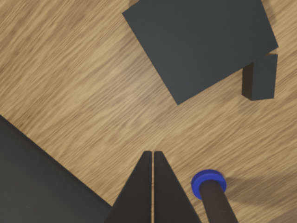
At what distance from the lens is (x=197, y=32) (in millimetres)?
313

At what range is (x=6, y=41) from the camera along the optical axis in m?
0.41

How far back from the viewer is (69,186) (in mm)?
578

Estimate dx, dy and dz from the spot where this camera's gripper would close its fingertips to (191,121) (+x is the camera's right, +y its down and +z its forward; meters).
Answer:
(0.100, 0.001, 0.371)

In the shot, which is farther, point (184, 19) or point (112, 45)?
point (112, 45)

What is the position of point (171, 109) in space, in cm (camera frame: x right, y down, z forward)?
(5.5, -0.5, 46.2)

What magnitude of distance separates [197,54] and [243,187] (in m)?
0.41

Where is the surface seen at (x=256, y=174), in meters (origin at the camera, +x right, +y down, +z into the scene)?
(0.286, 0.166, 0.525)

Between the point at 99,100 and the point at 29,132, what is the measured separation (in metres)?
0.20

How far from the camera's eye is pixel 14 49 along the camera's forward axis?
1.367 ft

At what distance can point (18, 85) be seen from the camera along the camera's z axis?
1.454ft

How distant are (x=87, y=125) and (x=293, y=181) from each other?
56.1cm

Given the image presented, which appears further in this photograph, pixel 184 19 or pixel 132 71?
pixel 132 71

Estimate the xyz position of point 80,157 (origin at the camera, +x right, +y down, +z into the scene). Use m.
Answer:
(-0.174, 0.118, 0.508)

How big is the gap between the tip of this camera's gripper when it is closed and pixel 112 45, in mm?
359

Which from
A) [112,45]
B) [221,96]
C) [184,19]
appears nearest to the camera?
[184,19]

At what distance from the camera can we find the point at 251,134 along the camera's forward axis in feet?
1.59

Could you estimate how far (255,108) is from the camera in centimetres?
46.2

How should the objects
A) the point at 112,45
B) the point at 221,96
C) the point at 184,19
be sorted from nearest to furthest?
the point at 184,19, the point at 112,45, the point at 221,96

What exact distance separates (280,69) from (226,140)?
196 mm

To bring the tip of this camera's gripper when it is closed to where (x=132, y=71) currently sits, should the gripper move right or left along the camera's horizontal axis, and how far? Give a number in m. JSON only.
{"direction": "left", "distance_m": 0.038}

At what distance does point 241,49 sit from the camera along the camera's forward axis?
321mm

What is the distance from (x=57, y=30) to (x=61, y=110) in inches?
6.87

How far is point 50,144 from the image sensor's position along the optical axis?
0.50 meters

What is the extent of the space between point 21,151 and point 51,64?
26.2 cm

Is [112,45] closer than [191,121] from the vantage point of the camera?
Yes
